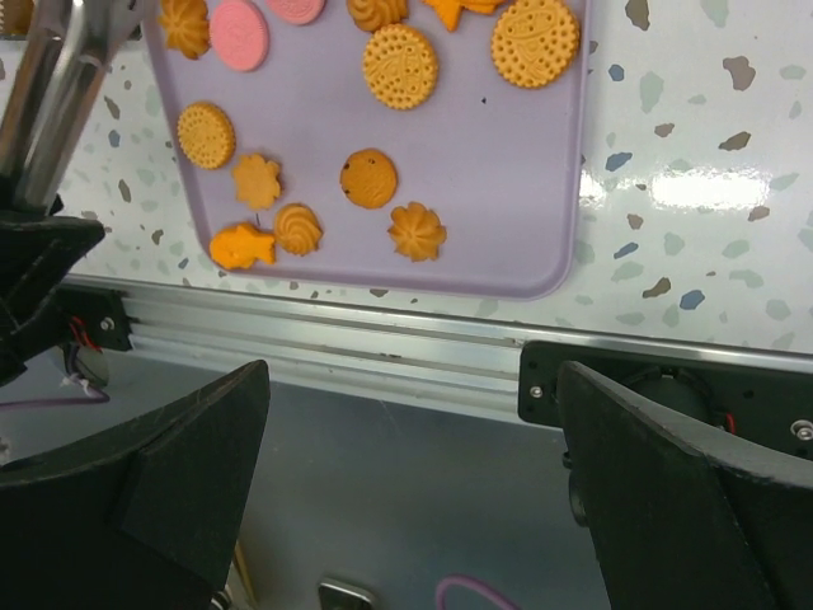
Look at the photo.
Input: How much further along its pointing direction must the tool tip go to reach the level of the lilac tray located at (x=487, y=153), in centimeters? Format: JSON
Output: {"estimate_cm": 20.3}
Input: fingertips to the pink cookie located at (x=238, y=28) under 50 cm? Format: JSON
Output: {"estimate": true}
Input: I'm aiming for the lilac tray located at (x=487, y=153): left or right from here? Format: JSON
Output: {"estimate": "right"}
